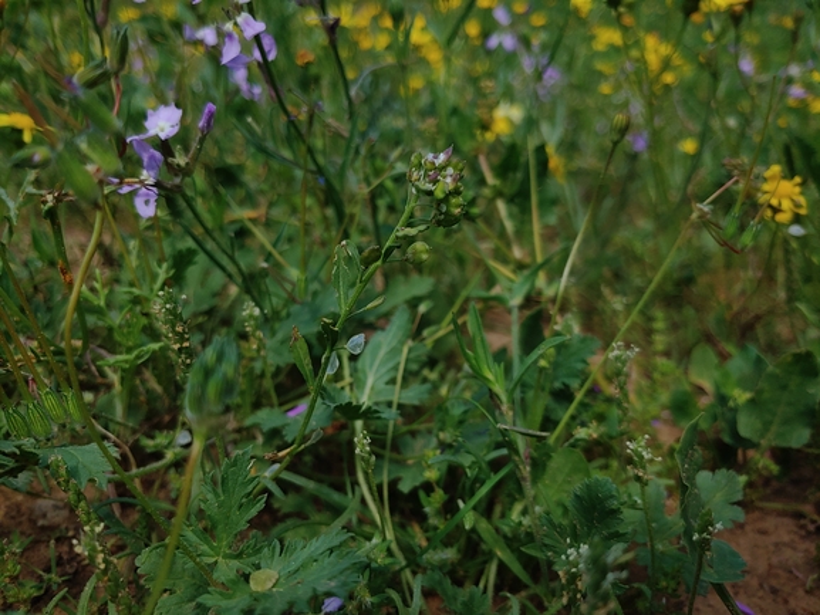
**will need to grip the yellow flower near x=782, y=196, how wide is it**
1.8 cm

**will need to grip the green seed pod near x=212, y=384, how wide is it**
1.0 cm

**How long is the purple flower near x=161, y=122, as best you can tell?**
1.6 cm

**What's your best estimate of how long the lilac flower near x=148, y=179 is?**
1.8 cm

**Which one is more in the foreground, the lilac flower near x=148, y=179 or the green seed pod near x=212, y=384?**
the green seed pod

